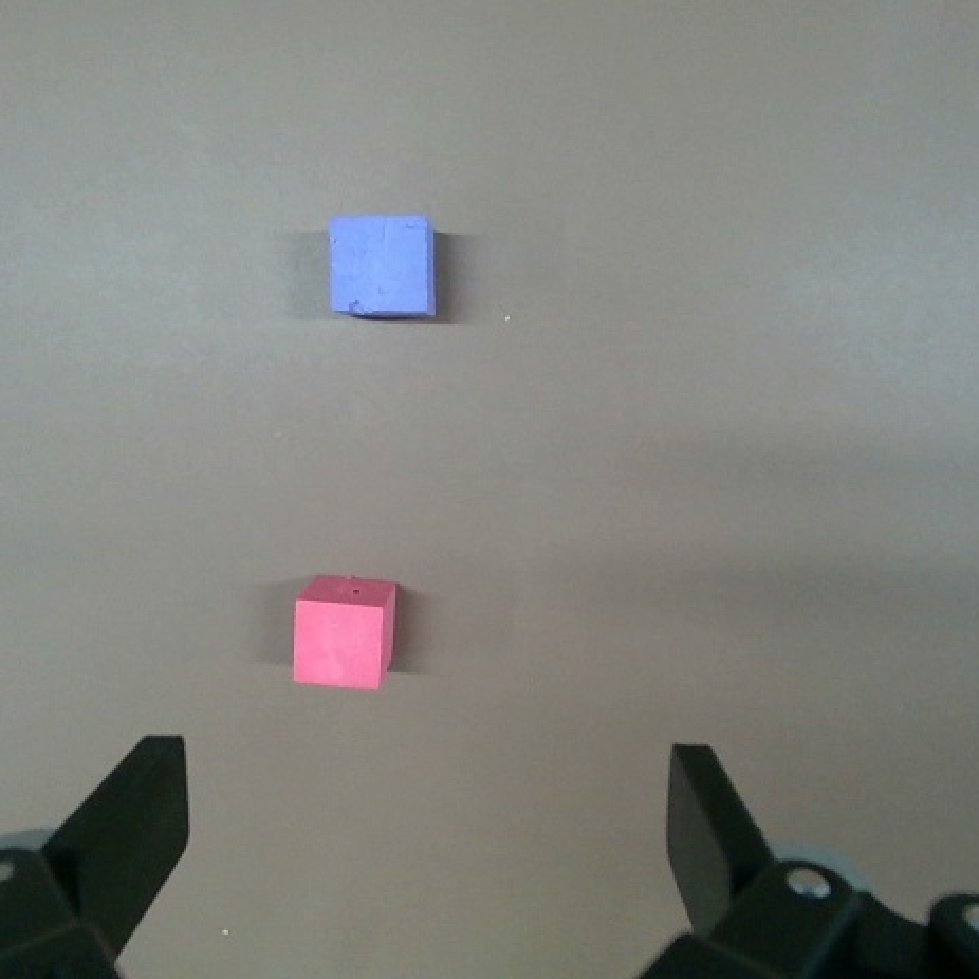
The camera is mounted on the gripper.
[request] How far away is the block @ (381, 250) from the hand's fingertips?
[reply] about 407mm
